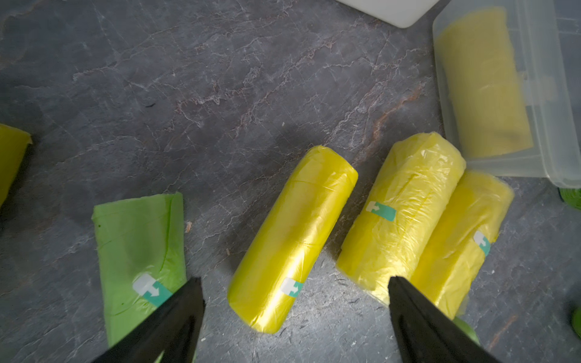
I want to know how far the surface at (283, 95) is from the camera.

I'd estimate 19.8 centimetres.

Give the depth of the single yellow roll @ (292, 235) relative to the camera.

The camera is 14.8 centimetres from the single yellow roll @ (292, 235).

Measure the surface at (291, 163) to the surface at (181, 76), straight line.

About 12.3 centimetres apart.

